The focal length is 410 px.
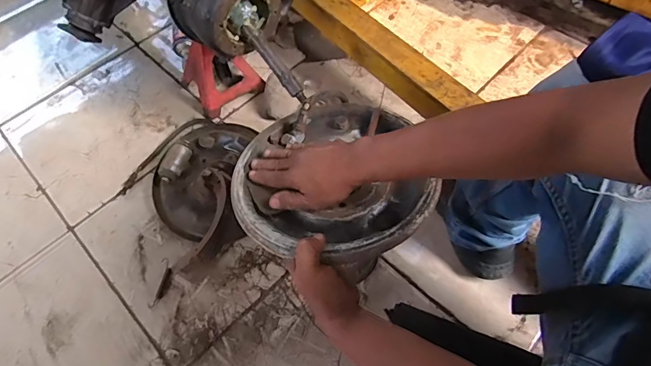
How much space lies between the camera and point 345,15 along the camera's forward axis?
940mm

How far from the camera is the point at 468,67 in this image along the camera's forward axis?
3.480 ft

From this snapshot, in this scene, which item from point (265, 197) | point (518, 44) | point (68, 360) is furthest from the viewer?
point (518, 44)

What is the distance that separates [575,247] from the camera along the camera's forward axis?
0.430 meters

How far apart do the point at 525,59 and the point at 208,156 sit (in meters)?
0.830

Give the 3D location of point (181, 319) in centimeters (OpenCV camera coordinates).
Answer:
(-27.1, 25.6, 76.9)

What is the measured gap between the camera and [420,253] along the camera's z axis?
806 mm

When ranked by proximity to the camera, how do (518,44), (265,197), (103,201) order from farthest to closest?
(518,44)
(103,201)
(265,197)

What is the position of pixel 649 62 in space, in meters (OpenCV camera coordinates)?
(0.305, -0.114, 0.387)

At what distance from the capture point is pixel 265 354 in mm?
727

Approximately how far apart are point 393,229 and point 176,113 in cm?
75.6

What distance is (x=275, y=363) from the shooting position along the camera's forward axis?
2.352ft

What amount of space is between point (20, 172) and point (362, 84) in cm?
84.4

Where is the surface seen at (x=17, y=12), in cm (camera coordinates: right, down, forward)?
(-97.3, -53.7, 129.7)

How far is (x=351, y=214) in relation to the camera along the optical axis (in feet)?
1.678

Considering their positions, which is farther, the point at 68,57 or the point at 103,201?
the point at 68,57

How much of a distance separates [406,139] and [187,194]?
58.3 centimetres

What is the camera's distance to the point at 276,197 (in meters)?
0.518

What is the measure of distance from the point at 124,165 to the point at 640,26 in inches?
37.92

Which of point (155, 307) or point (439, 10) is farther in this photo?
point (439, 10)

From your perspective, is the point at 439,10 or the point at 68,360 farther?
the point at 439,10

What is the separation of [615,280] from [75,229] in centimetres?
94.8

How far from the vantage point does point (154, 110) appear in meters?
1.041
